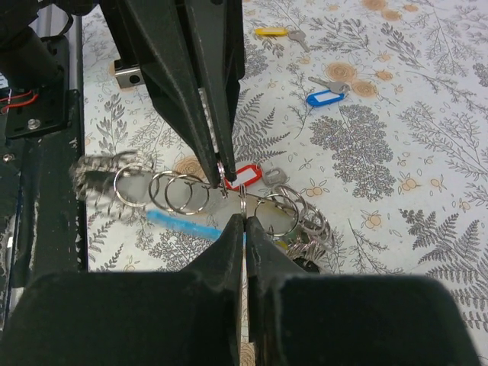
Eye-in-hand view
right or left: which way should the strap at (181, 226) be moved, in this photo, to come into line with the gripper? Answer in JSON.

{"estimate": "right"}

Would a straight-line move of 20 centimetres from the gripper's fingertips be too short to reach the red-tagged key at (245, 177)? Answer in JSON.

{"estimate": false}

